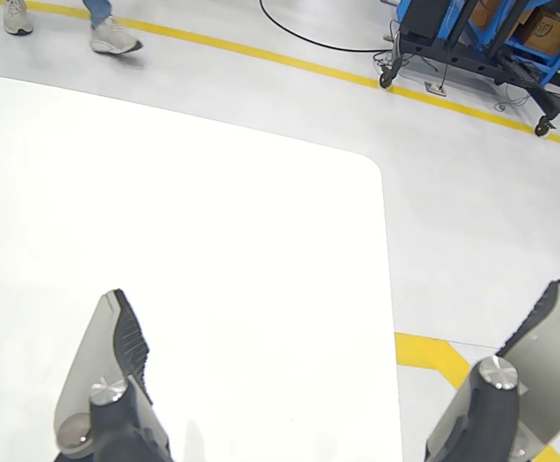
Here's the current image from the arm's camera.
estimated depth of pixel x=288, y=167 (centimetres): 41.1
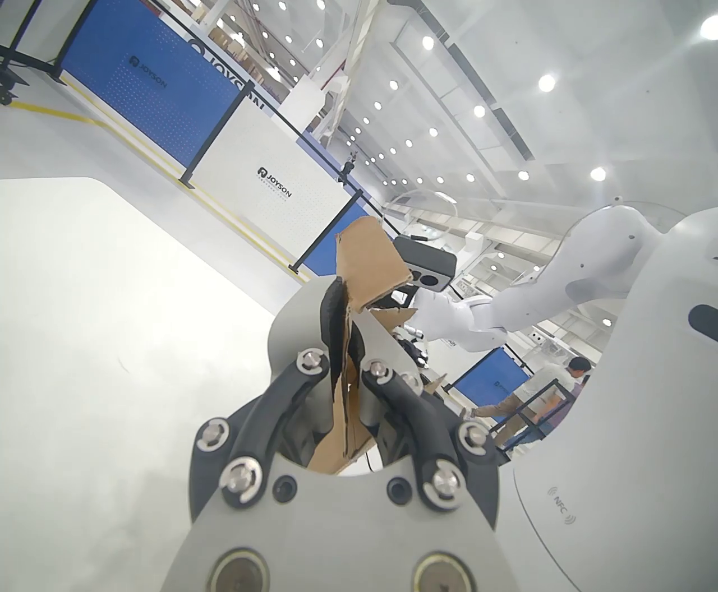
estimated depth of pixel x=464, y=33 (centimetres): 362.2
